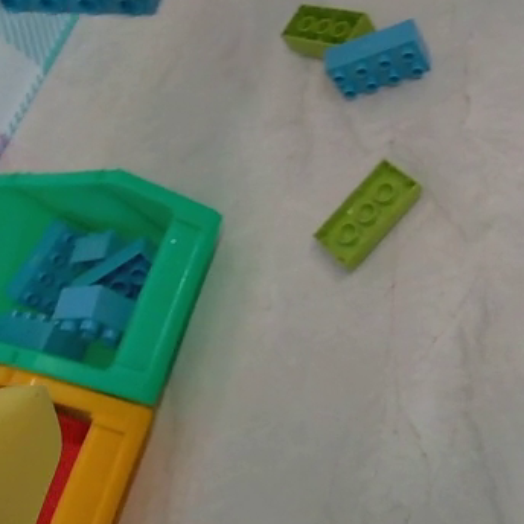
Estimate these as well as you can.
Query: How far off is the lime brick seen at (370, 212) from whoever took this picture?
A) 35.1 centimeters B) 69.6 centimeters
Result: A)
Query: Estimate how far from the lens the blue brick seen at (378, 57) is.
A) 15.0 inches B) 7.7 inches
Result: A)
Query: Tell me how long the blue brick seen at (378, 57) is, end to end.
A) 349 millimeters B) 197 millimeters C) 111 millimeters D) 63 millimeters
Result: D)
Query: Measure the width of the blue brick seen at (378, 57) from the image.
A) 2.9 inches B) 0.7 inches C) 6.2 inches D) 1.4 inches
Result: D)
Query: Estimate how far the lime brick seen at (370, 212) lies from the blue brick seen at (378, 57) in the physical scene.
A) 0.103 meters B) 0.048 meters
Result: A)
